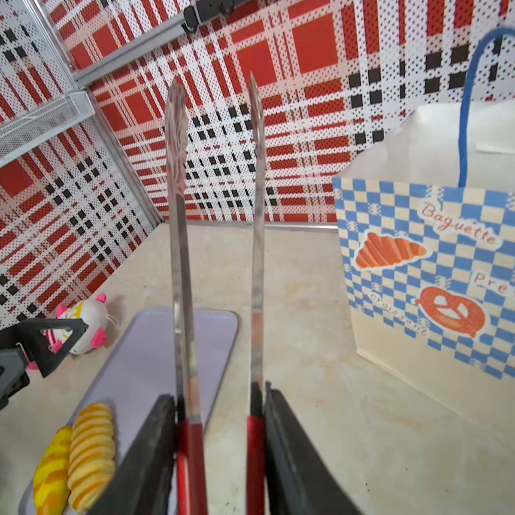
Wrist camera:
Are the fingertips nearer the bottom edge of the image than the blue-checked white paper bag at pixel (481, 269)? yes
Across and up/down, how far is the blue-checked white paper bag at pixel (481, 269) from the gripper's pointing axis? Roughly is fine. 8 inches to the right and 1 inch down
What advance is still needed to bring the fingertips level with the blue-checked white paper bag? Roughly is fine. 5 inches
